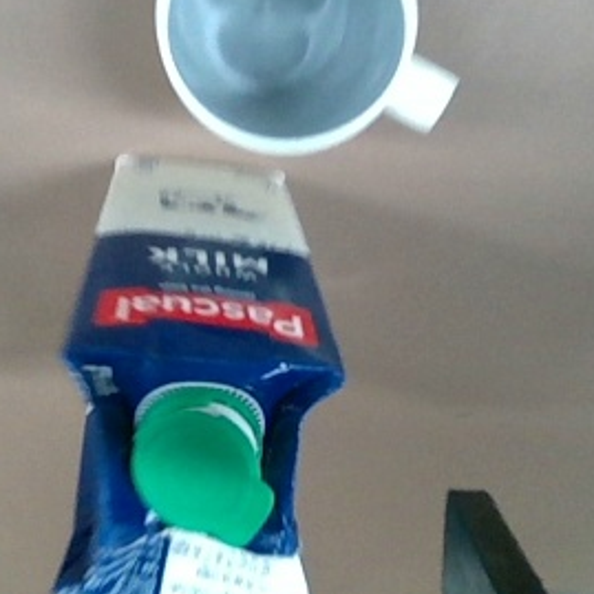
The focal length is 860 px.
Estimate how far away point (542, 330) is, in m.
0.42
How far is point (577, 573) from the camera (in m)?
0.47
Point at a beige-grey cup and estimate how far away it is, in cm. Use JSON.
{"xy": [285, 16], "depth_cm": 36.2}
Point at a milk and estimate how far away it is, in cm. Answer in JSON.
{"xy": [197, 425], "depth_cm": 19.7}
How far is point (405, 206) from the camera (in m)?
0.40
